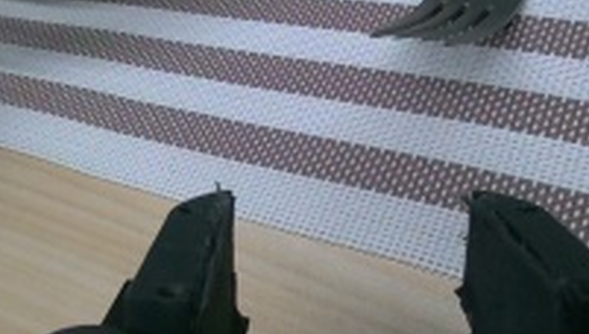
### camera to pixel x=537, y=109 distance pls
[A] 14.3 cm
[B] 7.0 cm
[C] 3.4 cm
[A] 14.3 cm

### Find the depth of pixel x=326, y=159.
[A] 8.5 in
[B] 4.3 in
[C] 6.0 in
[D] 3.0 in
[C] 6.0 in

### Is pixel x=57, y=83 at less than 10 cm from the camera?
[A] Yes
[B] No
[B] No

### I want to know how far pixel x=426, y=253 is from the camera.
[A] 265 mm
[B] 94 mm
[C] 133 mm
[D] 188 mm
[C] 133 mm

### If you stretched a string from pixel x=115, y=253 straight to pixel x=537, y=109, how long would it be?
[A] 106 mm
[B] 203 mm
[A] 106 mm

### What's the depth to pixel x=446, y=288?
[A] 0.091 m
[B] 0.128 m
[B] 0.128 m

